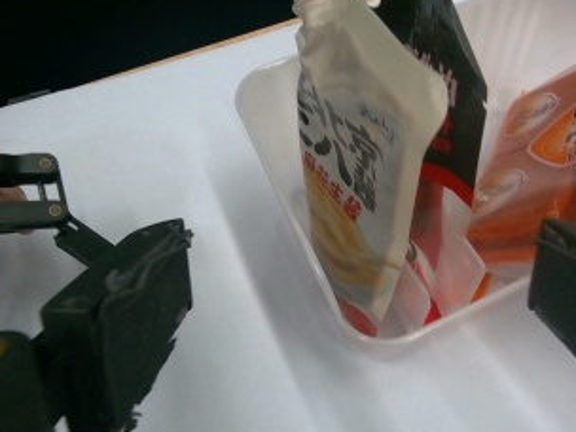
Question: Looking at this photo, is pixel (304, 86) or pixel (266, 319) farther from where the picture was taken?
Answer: Pixel (266, 319) is deeper.

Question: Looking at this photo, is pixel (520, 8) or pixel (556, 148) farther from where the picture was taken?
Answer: Pixel (520, 8) is deeper.

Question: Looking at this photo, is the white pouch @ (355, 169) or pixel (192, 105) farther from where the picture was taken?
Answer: Pixel (192, 105) is deeper.

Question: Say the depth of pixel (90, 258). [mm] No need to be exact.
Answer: 194 mm from the camera.

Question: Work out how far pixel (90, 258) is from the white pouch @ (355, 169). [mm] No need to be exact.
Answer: They're about 129 mm apart.

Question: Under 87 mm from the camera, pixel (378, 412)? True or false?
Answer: False

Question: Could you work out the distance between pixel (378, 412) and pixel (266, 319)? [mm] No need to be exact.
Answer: roughly 76 mm

